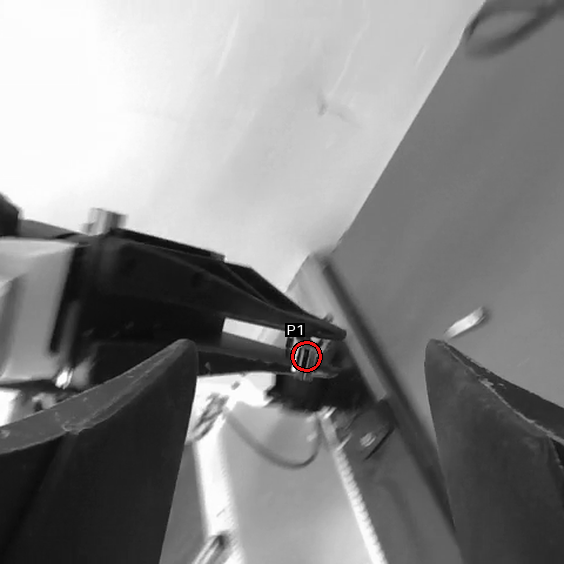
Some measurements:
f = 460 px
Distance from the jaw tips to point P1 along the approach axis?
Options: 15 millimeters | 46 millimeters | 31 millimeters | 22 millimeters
46 millimeters

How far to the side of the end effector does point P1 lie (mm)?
Left by 5 millimeters

